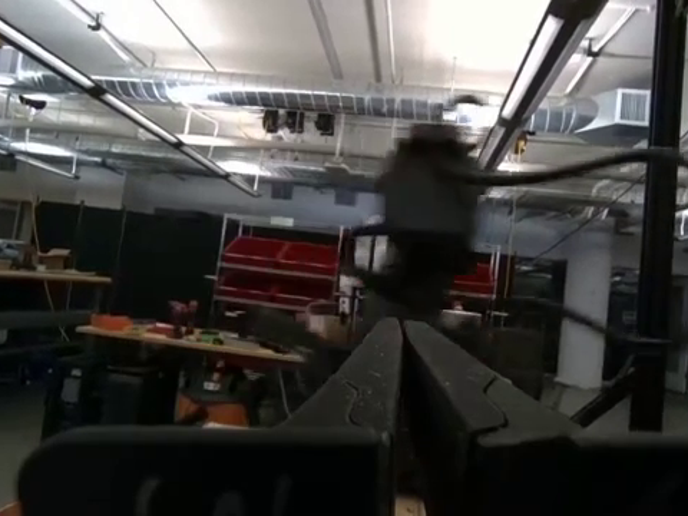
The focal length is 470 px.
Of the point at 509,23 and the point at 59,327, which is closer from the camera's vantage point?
the point at 509,23

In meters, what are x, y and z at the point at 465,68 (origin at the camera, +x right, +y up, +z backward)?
(0.890, 1.392, -3.362)

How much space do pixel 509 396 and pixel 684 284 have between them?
5.695 meters

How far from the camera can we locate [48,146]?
5115 millimetres

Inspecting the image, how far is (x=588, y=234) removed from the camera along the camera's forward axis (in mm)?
4750

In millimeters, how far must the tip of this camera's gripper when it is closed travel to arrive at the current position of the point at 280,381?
3164

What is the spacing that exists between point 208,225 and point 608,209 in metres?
4.124

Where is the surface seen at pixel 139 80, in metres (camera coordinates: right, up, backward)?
(-1.626, 1.413, -3.772)

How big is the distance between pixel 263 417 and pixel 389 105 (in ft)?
8.112

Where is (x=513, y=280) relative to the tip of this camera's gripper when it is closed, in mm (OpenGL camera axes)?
(1764, -213, -4661)

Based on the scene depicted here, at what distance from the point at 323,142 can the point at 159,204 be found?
202.0 centimetres

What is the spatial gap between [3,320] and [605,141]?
454.1cm

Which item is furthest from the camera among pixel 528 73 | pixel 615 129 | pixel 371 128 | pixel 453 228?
pixel 371 128

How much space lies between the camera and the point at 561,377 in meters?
4.565

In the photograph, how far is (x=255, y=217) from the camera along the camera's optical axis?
16.909ft

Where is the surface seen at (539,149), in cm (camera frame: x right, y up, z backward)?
(188.5, 104.1, -437.6)

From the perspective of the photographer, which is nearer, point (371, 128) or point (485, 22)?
point (485, 22)

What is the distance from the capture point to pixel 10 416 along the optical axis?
3.076 meters

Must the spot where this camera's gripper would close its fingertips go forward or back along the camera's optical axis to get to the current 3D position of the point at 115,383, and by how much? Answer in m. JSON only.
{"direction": "forward", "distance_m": 2.569}

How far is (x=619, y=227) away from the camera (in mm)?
4711

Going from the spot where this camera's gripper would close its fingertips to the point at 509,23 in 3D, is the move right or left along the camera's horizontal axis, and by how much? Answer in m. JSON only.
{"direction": "right", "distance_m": 1.018}

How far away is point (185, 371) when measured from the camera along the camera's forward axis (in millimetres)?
3029

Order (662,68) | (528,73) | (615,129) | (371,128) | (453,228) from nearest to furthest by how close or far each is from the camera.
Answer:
(453,228), (662,68), (528,73), (615,129), (371,128)

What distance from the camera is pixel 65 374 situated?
267.5 centimetres

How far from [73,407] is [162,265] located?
2.032m

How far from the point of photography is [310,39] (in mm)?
3334
